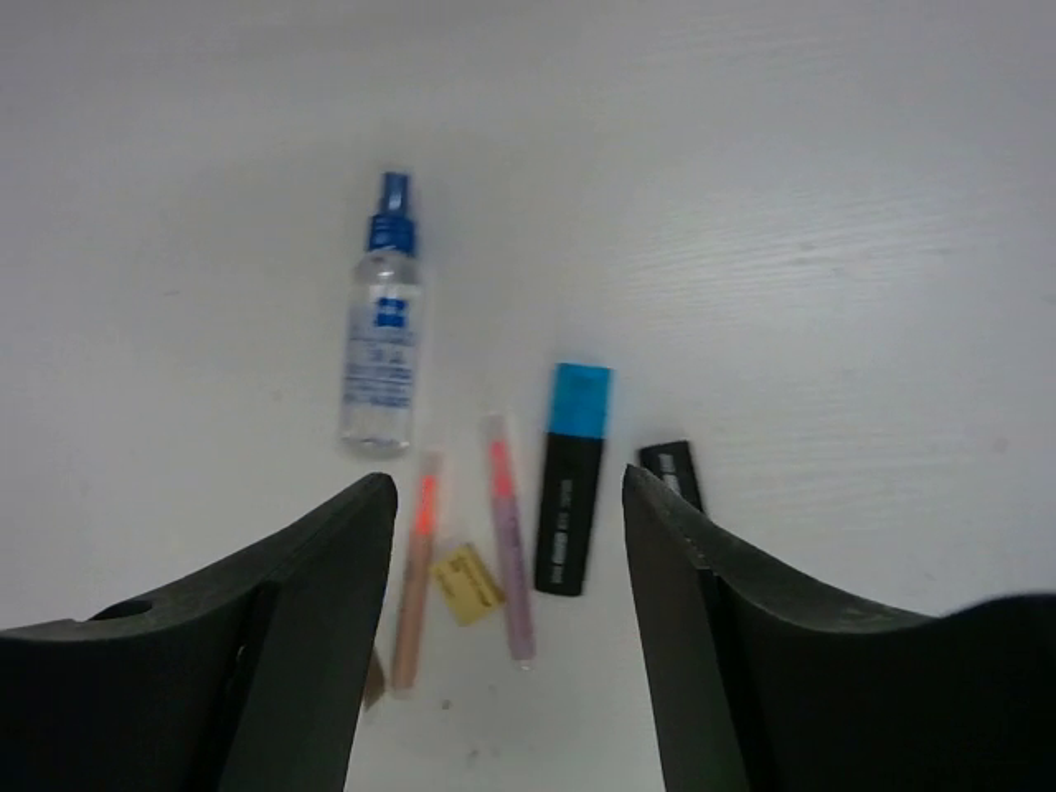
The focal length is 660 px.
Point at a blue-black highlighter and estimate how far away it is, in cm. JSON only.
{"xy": [578, 408], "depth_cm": 28.9}
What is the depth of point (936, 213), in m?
0.28
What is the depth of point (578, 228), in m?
0.30
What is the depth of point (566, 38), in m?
0.31
